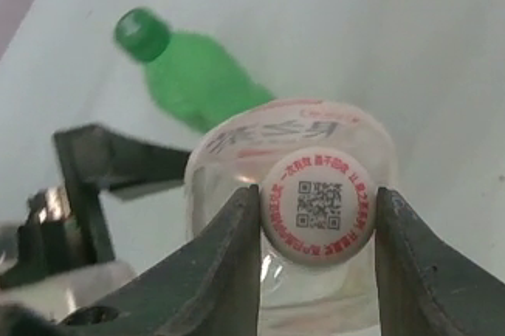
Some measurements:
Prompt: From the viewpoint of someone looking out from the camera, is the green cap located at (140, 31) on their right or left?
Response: Left.

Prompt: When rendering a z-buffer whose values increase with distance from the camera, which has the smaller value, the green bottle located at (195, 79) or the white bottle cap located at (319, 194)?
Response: The white bottle cap.

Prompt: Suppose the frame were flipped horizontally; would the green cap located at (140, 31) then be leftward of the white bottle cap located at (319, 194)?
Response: No.

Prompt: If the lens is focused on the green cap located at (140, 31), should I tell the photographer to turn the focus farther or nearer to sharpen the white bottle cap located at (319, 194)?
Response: Nearer.

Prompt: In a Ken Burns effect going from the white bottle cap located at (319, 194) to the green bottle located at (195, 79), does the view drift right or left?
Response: Left.

